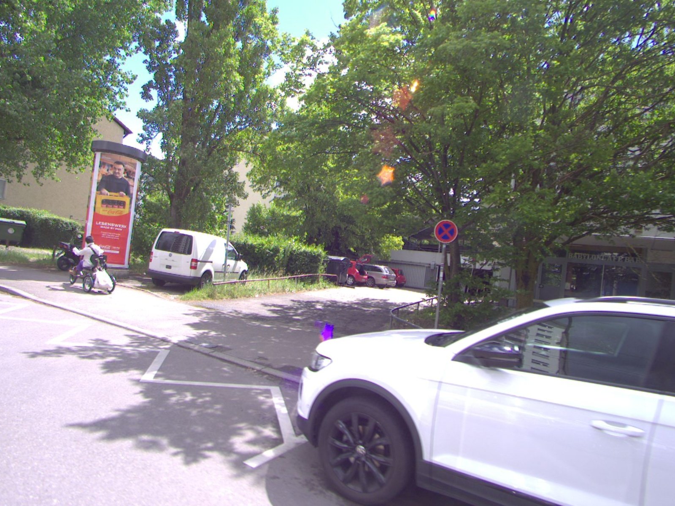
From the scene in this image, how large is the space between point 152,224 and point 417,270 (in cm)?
2213

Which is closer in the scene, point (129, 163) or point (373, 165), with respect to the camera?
point (373, 165)

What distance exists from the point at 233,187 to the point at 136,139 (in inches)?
150

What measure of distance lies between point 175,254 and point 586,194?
11172 mm

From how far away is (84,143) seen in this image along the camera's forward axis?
19.8m

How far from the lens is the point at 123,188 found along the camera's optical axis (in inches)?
531

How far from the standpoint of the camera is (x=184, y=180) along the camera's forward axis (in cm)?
1756

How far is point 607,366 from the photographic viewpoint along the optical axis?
3373mm

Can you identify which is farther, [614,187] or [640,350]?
[614,187]

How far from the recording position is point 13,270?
41.8ft

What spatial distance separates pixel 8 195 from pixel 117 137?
30.1ft

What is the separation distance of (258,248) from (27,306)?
11.5 metres

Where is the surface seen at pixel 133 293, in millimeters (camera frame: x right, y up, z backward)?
(-5343, -1029, -10878)

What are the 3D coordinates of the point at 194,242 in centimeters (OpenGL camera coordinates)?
(-431, 29, -1254)

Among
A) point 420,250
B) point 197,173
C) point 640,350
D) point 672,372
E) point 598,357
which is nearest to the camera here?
point 672,372

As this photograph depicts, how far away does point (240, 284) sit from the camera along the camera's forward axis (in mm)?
14178

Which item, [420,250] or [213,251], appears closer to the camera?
[213,251]

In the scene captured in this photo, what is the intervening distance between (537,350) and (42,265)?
16931 millimetres

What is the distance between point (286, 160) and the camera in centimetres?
760

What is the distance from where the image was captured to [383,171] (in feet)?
21.2

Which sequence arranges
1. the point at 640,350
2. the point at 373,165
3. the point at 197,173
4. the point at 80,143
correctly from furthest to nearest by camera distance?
the point at 80,143, the point at 197,173, the point at 373,165, the point at 640,350

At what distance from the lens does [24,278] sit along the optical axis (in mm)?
11150

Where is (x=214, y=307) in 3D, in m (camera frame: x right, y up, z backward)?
(-3.21, -1.37, -10.86)
